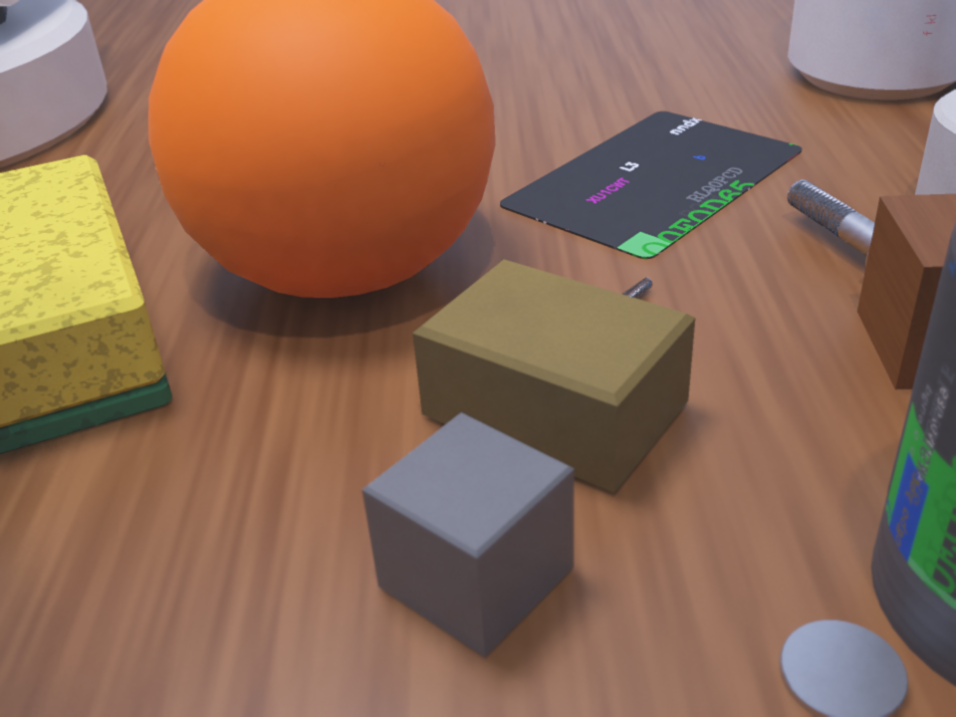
Question: The block at (558, 367) — depth? In centimeters, please.
Answer: Its depth is about 18.8 cm.

Question: Distance from camera: which is greater, the coin at (842, 671) or the card at (651, 182)?
Answer: The card is further away.

Question: Estimate the camera's range to the point at (142, 330). In centimeters, please.
Answer: That's 21.3 cm.

Question: How far back from the lens is the point at (373, 21)? In centimeters, please.
Answer: The point at (373, 21) sits about 21.4 cm away.

Question: Depth estimate for the point at (749, 320), please. In centimeters, please.
Answer: Roughly 24.0 cm.

